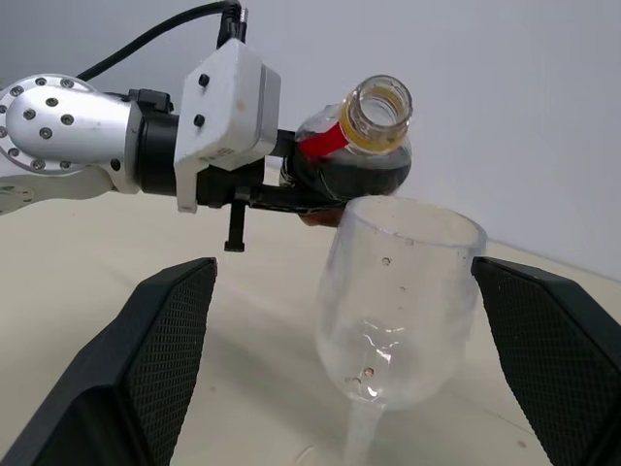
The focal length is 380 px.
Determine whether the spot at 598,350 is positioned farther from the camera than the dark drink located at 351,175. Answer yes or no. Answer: no
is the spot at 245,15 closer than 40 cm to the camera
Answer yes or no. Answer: yes
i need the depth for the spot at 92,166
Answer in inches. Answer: 7.9 in
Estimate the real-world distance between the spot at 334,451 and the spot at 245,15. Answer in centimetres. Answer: 26.3 cm
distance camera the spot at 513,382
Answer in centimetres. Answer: 8.4 cm
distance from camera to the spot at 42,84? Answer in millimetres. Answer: 195 mm
